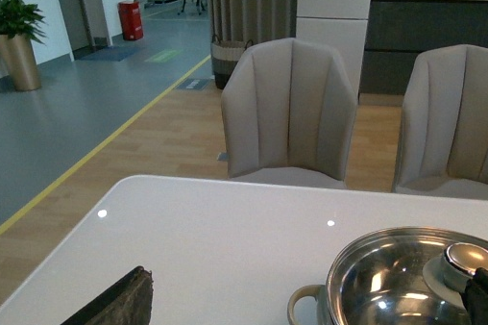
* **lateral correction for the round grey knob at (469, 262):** Right 16 cm
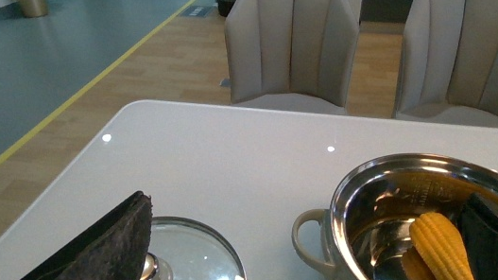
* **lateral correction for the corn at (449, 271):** Right 18 cm
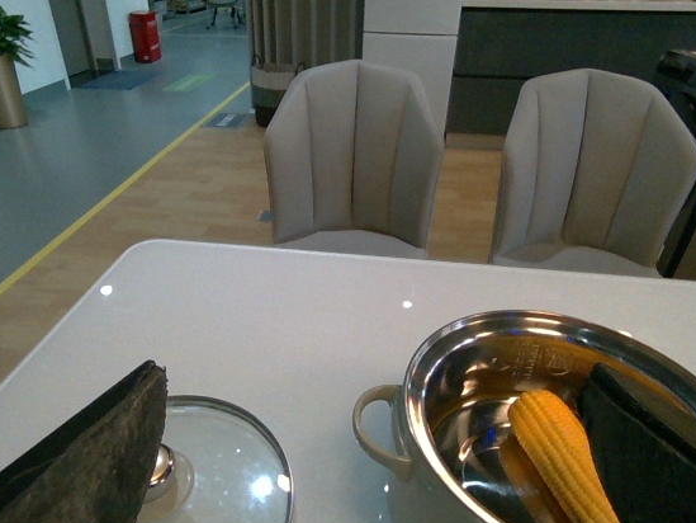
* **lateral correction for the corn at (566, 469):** Right 18 cm
